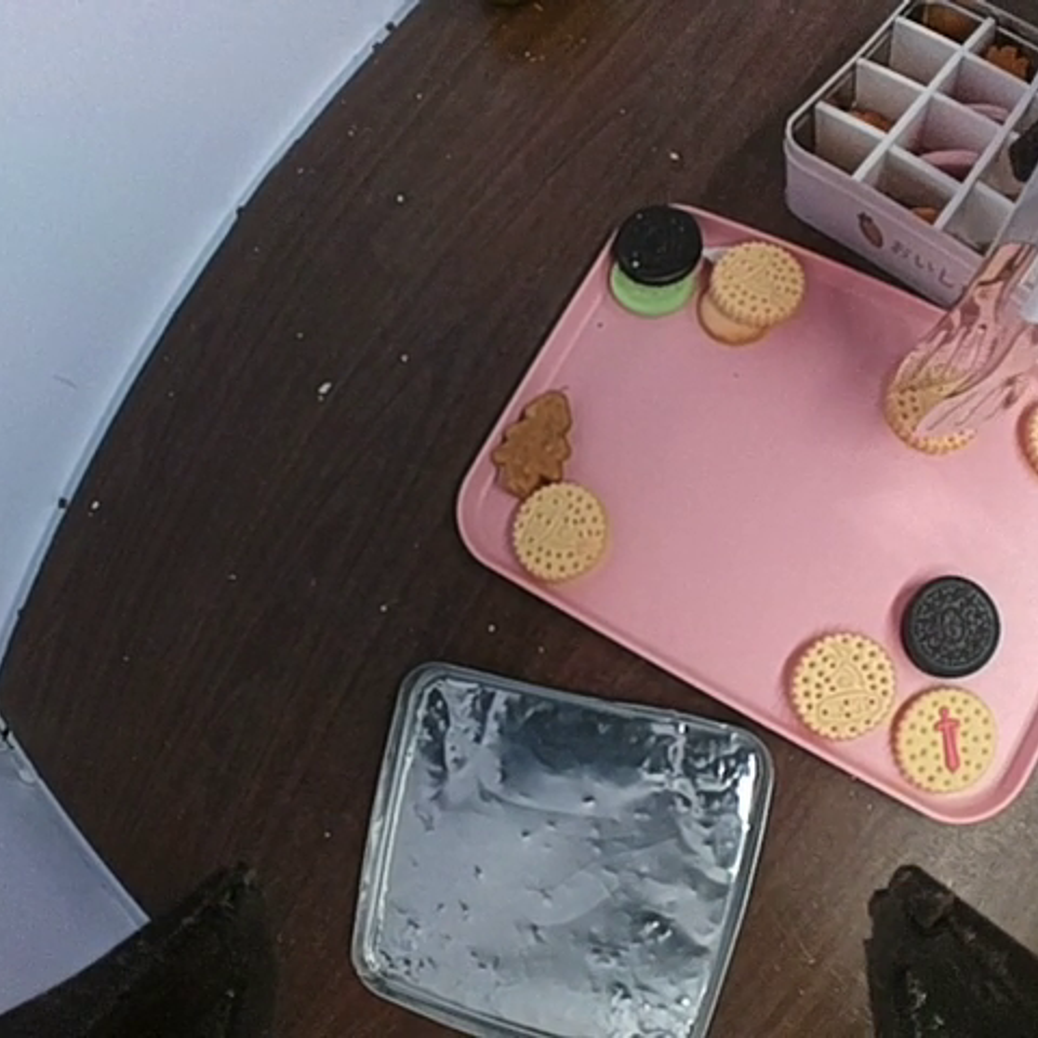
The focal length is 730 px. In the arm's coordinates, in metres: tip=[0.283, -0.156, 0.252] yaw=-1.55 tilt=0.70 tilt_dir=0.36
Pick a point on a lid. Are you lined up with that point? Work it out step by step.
Lid: at (567, 842)
Where the gripper would land if lowered vertically: (713, 773)
Error right in the image ≈ -0.070 m
Error up in the image ≈ -0.035 m
Image right, in the arm's axes = (cos(yaw), sin(yaw)) = (cos(-1.55), sin(-1.55)) = (0.021, -1.000)
Image up, in the arm's axes = (-sin(yaw), cos(yaw)) = (1.000, 0.021)
Move = error right × image right + error up × image up = -0.070 × (0.021, -1.000) + (-0.035) × (1.000, 0.021) = (-0.036, 0.069) m
New position = tip + move = (0.283, -0.156) + (-0.036, 0.069) = (0.247, -0.087) m
Length of the move = √((-0.036)² + 0.069²) = 0.078 m
Lined up (within 0.02 m)? 0.078 ≥ 0.02, so no
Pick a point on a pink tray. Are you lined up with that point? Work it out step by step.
Pink tray: at (777, 524)
Where the gripper would land if lowered vertically: (713, 773)
Error right in the image ≈ 0.033 m
Error up in the image ≈ 0.114 m
Image right, in the arm's axes = (cos(yaw), sin(yaw)) = (cos(-1.55), sin(-1.55)) = (0.021, -1.000)
Image up, in the arm's axes = (-sin(yaw), cos(yaw)) = (1.000, 0.021)
Move = error right × image right + error up × image up = 0.033 × (0.021, -1.000) + 0.114 × (1.000, 0.021) = (0.115, -0.031) m
New position = tip + move = (0.283, -0.156) + (0.115, -0.031) = (0.398, -0.187) m
Length of the move = √(0.115² + (-0.031)²) = 0.119 m
Lined up (within 0.02 m)? 0.119 ≥ 0.02, so no
